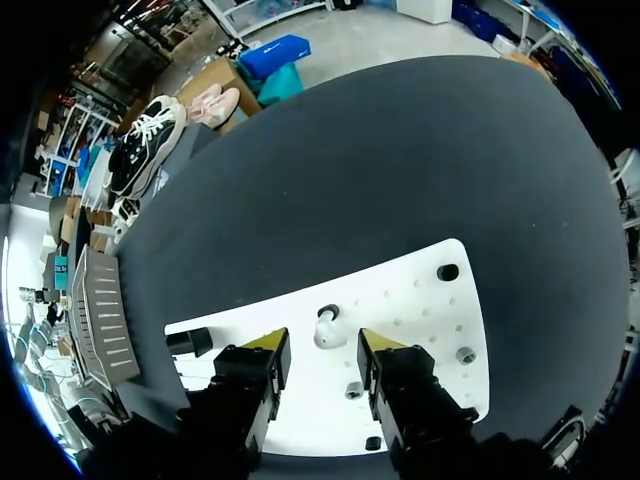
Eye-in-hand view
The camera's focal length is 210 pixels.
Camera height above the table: 5.7 in
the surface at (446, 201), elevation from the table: 0.0 in
